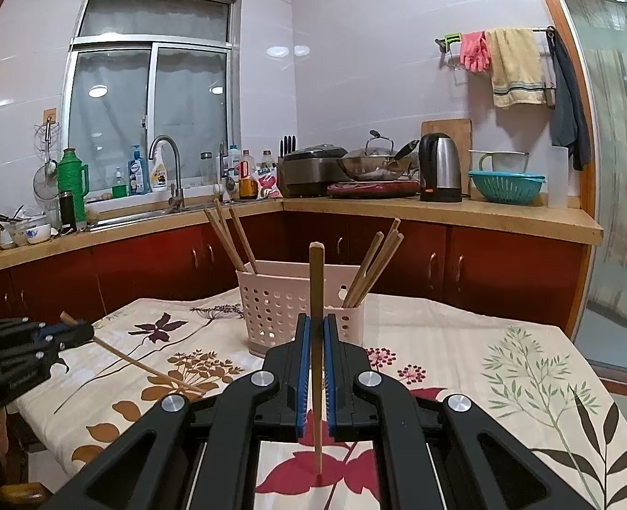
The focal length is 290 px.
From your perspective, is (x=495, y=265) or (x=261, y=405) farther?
(x=495, y=265)

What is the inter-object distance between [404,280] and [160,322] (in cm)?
67.0

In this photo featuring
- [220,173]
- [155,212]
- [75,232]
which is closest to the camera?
[75,232]

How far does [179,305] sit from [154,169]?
41.19 inches

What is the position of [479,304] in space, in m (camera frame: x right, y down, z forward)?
(0.437, 0.133, 0.660)

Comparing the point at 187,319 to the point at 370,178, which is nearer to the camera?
the point at 187,319

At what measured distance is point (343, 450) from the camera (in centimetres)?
25.5

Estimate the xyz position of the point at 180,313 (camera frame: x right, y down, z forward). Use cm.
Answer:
(-30.6, 13.4, 60.0)

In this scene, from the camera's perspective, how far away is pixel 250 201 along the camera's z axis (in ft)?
4.186

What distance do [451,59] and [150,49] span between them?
1.695 m

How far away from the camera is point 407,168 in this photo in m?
1.094

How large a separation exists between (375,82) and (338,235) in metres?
0.954

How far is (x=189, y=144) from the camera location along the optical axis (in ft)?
5.139

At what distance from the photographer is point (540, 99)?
703mm

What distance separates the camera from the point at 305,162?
4.077 feet

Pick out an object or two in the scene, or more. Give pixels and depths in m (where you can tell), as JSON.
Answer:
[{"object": "wok", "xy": [375, 163], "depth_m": 1.058}, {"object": "electric kettle", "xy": [440, 168], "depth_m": 0.815}, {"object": "rice cooker", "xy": [312, 170], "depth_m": 1.243}, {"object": "wooden countertop", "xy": [433, 212], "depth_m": 0.701}, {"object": "sliding window", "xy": [150, 105]}, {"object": "flowered tablecloth", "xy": [526, 370], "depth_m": 0.318}]

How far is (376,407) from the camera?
71mm

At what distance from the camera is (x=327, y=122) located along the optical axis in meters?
1.649
